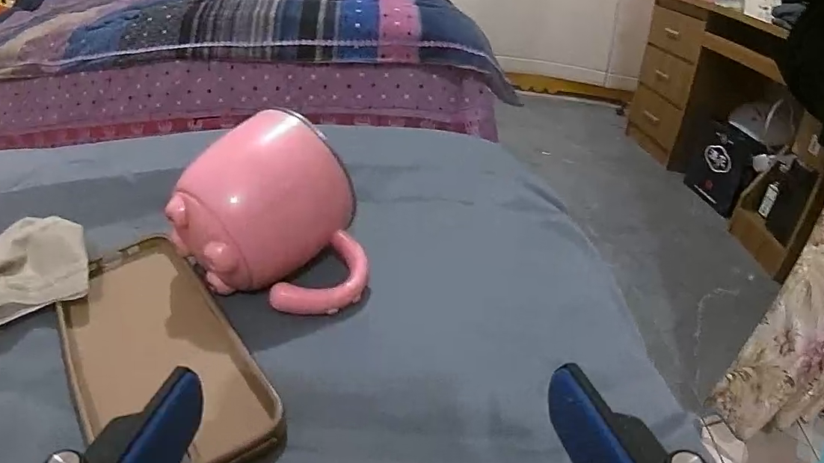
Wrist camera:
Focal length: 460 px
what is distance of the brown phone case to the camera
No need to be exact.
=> 188 mm.
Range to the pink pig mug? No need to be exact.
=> 195 mm.
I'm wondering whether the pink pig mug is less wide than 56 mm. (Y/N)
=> N.
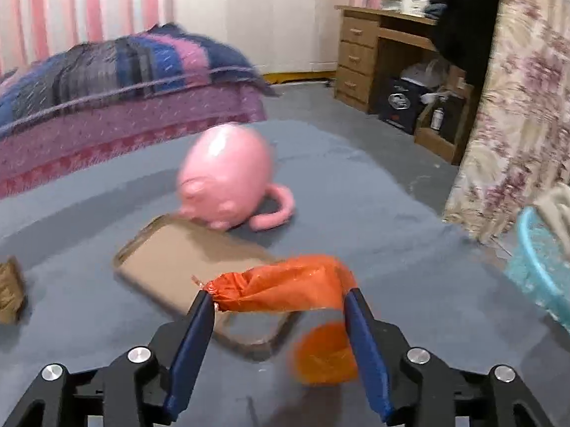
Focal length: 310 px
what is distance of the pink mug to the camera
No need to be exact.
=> 233 mm.
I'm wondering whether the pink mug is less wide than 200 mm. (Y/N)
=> Y.
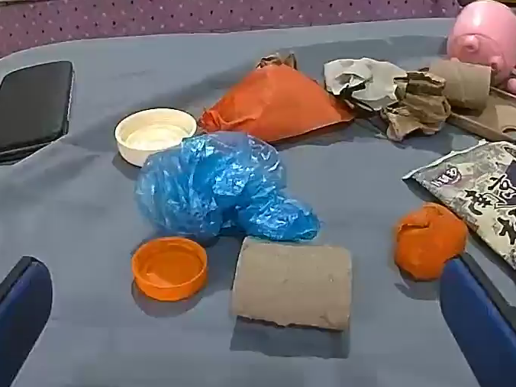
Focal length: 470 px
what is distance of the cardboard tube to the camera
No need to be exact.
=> 206 mm.
